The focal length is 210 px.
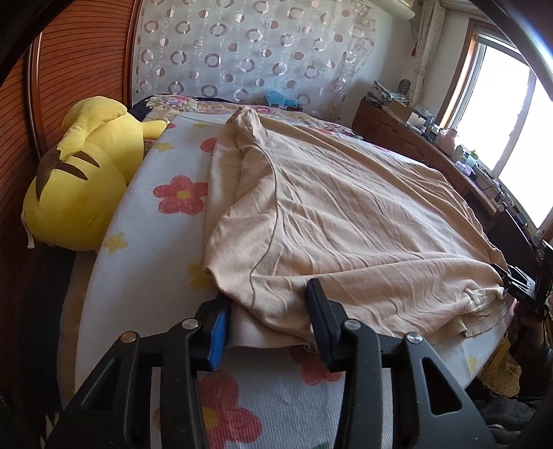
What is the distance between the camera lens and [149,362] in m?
0.061

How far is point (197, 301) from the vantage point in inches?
4.34

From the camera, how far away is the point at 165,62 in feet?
3.970

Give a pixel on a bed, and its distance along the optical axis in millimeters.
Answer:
(145, 263), 116 millimeters

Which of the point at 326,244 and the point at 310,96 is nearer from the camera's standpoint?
the point at 326,244

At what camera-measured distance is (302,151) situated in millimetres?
248

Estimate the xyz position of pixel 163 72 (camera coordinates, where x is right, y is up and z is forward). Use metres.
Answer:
(-0.928, 1.374, 1.277)

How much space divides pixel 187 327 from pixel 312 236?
10.2 cm

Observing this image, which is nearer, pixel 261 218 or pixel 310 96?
pixel 261 218

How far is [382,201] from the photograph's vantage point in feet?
0.672

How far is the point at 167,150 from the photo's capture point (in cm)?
20.6

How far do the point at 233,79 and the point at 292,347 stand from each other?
1.994 meters

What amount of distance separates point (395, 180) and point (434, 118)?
1.929m

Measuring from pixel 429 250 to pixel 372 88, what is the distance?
7.368 feet

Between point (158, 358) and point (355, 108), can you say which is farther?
point (355, 108)

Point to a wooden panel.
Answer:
(80, 63)

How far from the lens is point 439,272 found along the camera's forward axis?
146 mm

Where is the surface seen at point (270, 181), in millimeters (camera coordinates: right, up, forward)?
(0, 41, 169)

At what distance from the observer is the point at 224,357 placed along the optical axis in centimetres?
9.3
